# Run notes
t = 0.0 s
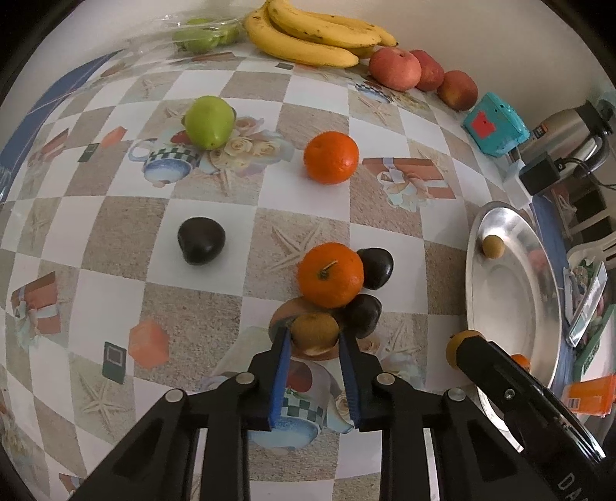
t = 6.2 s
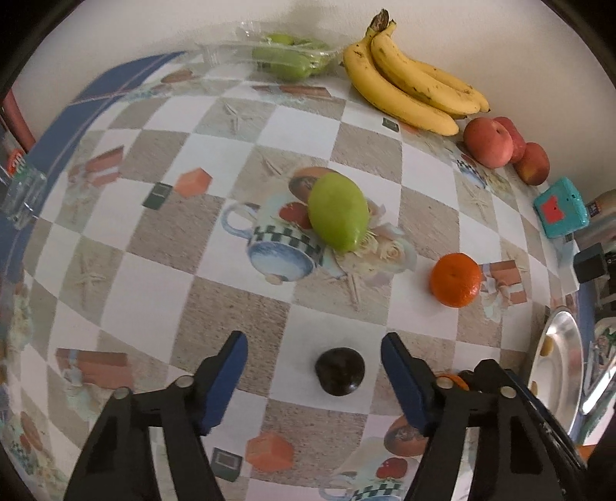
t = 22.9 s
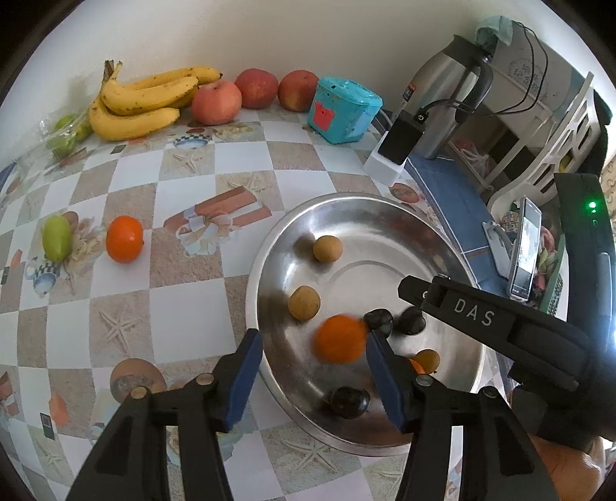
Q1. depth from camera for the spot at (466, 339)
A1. Approximately 20.3 cm

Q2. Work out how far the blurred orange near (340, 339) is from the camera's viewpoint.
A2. Approximately 16.4 cm

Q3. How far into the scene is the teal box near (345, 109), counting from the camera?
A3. Approximately 25.6 cm

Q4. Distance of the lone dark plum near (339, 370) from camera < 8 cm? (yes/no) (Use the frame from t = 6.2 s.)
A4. No

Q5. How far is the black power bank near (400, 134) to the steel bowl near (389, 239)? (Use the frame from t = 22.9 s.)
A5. Approximately 13.6 cm

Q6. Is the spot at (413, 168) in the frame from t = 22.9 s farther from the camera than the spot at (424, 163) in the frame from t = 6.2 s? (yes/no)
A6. Yes

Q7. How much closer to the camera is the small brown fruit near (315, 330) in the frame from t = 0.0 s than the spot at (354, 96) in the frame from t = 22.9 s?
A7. 11.8 cm

